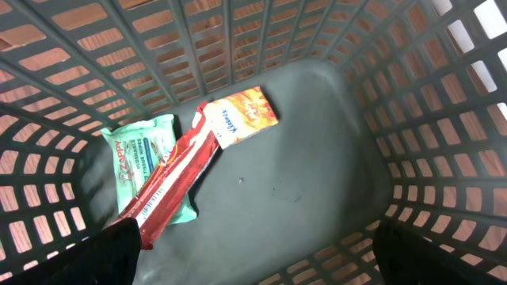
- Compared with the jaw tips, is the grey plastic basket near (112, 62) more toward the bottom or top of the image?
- The grey plastic basket near (112, 62) is nearer the top of the image than the jaw tips.
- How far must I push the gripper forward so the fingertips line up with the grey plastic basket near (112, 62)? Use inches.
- 5.0 inches forward.
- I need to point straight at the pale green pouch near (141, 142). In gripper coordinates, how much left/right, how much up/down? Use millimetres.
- To center the pale green pouch near (141, 142) on the tool axis, the gripper moves 128 millimetres to the left and 54 millimetres down.
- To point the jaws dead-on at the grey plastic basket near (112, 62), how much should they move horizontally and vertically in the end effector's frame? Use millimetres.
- The alignment correction needed for the grey plastic basket near (112, 62) in gripper coordinates is 107 millimetres to the left and 42 millimetres up.
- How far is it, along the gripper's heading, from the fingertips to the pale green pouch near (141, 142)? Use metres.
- 0.189 metres from the fingertips.
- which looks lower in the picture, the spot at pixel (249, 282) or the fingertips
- In the picture, the spot at pixel (249, 282) appears lower than the fingertips.
